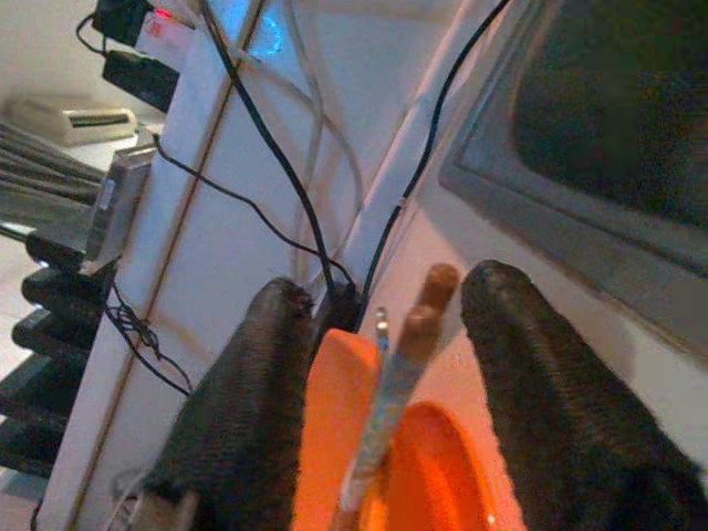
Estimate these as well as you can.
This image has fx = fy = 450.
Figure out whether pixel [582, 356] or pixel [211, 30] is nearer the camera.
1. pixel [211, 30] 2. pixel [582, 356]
2. pixel [582, 356]
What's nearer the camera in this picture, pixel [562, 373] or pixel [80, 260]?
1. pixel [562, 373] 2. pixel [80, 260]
1. pixel [562, 373]
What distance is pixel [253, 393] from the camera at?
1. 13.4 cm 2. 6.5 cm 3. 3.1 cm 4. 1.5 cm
2. 6.5 cm
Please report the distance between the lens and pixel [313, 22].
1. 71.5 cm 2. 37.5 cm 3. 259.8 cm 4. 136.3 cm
2. 37.5 cm
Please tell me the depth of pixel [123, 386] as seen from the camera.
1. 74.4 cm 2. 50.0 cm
2. 50.0 cm
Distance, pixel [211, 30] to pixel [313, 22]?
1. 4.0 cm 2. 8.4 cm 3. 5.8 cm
2. 8.4 cm
